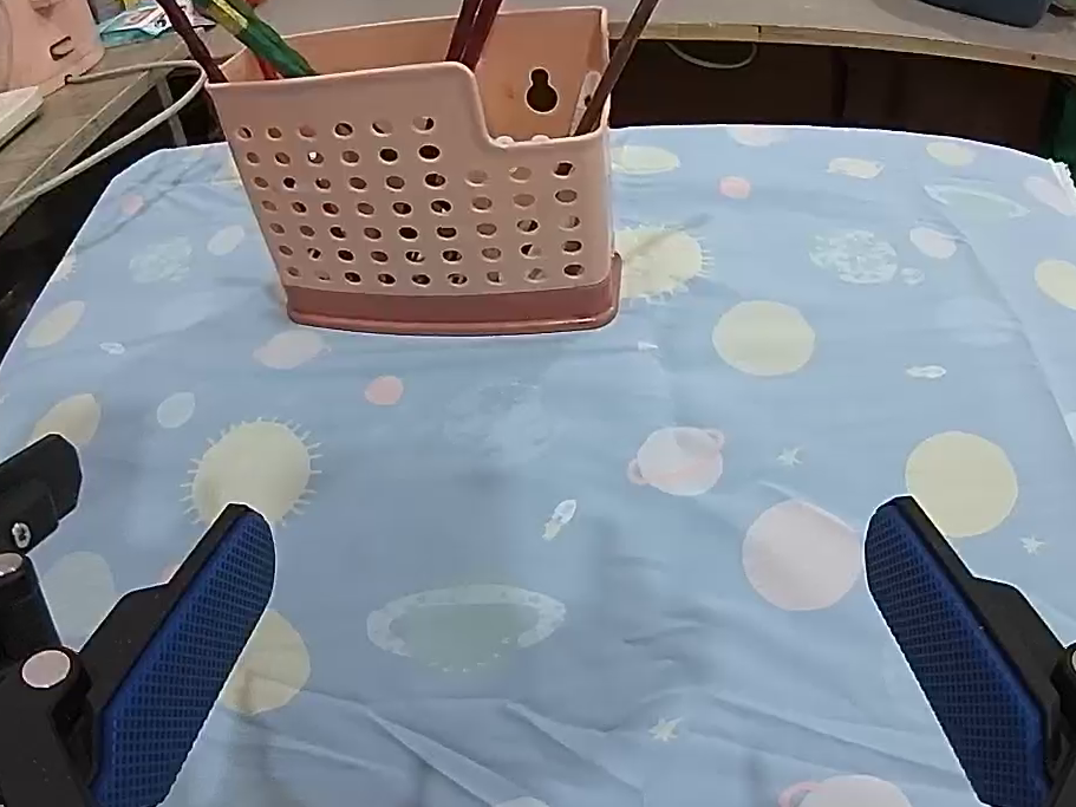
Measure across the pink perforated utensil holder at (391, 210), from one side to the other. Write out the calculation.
Real size: about 15.9 cm
Opposite edges: (405, 21), (426, 333)
Size in pixels = sqrt((426 - 405)^2 + (333 - 21)^2) = 313 px
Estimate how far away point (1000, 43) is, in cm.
59.4
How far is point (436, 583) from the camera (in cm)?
26.6
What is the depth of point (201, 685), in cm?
7.6
